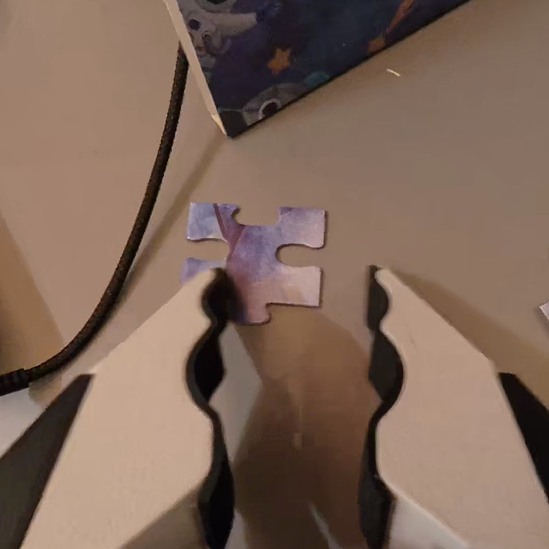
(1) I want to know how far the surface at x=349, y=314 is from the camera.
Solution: Approx. 149 millimetres.
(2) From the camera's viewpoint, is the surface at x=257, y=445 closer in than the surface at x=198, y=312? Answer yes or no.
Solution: No.
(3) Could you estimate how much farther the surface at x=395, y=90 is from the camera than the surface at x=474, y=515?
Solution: Approx. 112 millimetres.
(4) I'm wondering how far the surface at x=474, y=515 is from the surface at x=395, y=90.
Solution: Approx. 150 millimetres.
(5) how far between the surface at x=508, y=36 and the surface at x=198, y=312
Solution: Approx. 154 millimetres.
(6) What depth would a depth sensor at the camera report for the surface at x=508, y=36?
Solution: Approx. 176 millimetres.
